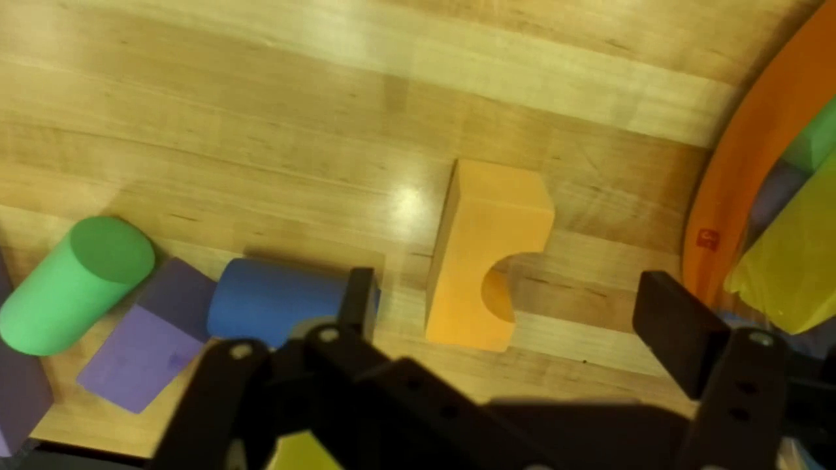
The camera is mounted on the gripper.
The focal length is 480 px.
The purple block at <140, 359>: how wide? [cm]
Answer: 3.7 cm.
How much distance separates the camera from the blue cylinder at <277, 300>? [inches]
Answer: 8.5 in.
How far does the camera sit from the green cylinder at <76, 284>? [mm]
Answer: 210 mm.
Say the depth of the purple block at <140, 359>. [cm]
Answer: 23.3 cm.
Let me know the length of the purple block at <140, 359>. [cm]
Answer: 8.1 cm.
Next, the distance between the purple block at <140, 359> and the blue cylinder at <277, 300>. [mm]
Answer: 80 mm.
